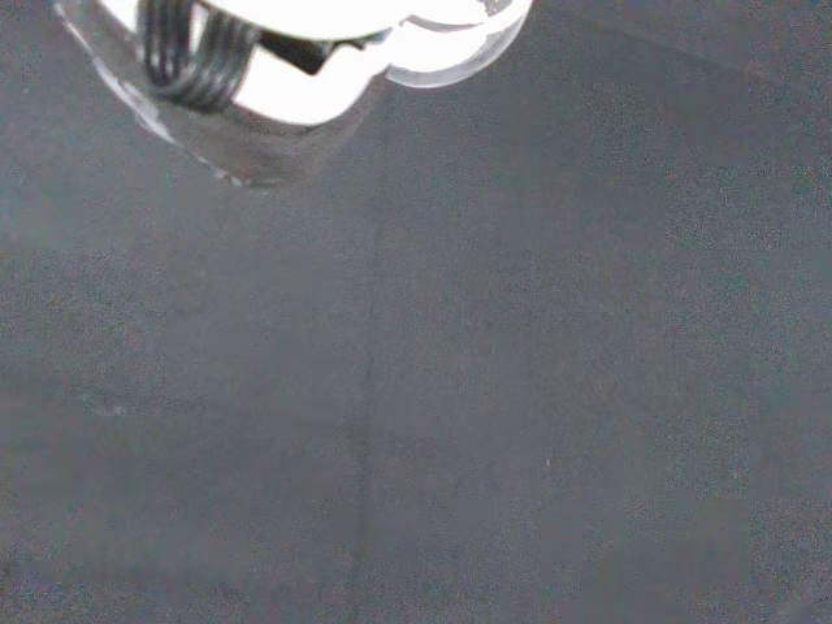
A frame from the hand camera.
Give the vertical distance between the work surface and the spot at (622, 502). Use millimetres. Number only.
0

